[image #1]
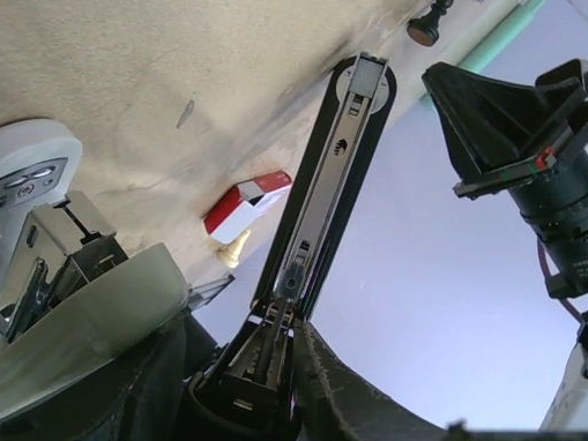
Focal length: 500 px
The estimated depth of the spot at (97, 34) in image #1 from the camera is 4.2 inches.
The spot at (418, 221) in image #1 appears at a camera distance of 34.0 inches.
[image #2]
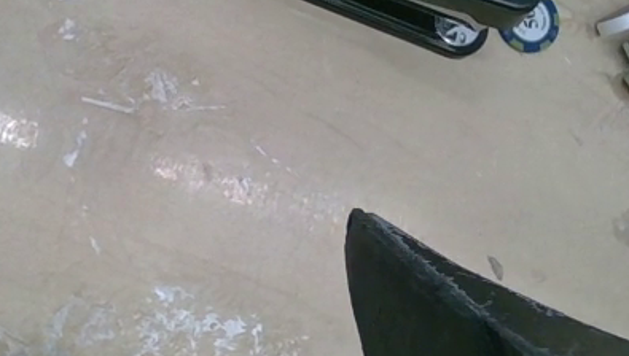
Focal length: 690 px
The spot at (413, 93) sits 15.4 inches from the camera.
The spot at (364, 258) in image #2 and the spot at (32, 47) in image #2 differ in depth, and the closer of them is the spot at (364, 258) in image #2.
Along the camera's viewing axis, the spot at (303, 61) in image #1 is 9.0 inches out.
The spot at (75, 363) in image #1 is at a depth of 4.3 inches.
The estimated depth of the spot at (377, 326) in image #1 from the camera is 33.8 inches.
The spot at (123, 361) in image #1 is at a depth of 4.0 inches.
